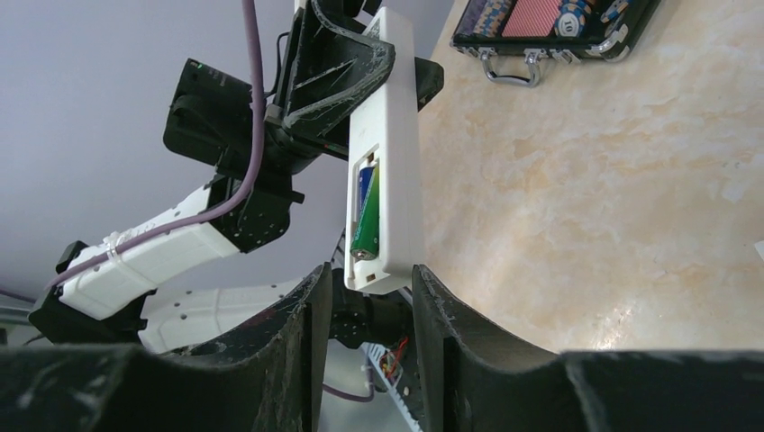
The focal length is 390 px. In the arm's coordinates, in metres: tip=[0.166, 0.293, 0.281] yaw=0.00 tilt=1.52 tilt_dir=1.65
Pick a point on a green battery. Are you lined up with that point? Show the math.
Green battery: at (364, 247)
Spot straight below the gripper: (382, 275)
Gap right in the picture ~ -0.004 m
Gap up in the picture ~ 0.012 m
Picture right, in the arm's axes = (cos(yaw), sin(yaw)) = (cos(0.00), sin(0.00)) = (1.000, 0.000)
Picture up, in the arm's axes = (-sin(yaw), cos(yaw)) = (0.000, 1.000)
Move = gap right * picture right + gap up * picture up = -0.004 * (1.000, 0.000) + 0.012 * (0.000, 1.000) = (-0.004, 0.012) m
Goal = tip + move = (0.166, 0.293) + (-0.004, 0.012) = (0.162, 0.305) m
Distance to move = sqrt((-0.004)**2 + 0.012**2) = 0.013 m
Lined up (within 0.02 m)? 0.013 < 0.02, so yes
